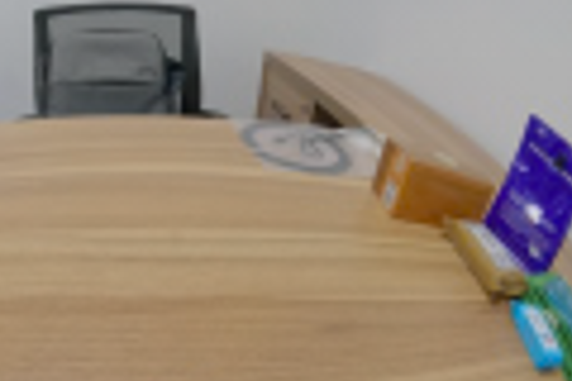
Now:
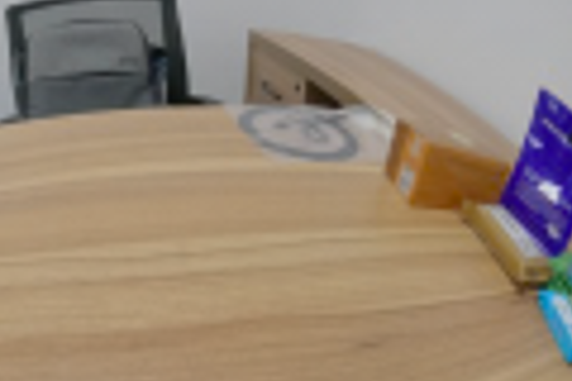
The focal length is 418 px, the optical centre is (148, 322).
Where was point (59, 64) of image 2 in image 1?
[80, 69]
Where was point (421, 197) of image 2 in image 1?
[403, 211]
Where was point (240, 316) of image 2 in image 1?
[220, 295]
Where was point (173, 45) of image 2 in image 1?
[190, 60]
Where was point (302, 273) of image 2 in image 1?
[281, 265]
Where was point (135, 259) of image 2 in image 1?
[133, 242]
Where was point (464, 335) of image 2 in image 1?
[430, 332]
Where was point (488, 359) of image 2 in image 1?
[452, 355]
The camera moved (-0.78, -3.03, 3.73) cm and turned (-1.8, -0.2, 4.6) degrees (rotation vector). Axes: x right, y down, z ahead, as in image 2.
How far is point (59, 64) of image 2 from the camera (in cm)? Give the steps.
Same point in image 1: (80, 69)
Lens distortion: too large to triangulate
Depth by eye ≈ 76.3 cm
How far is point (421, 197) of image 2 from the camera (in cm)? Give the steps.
Same point in image 1: (403, 211)
Lens distortion: too large to triangulate
Depth by eye ≈ 35.6 cm
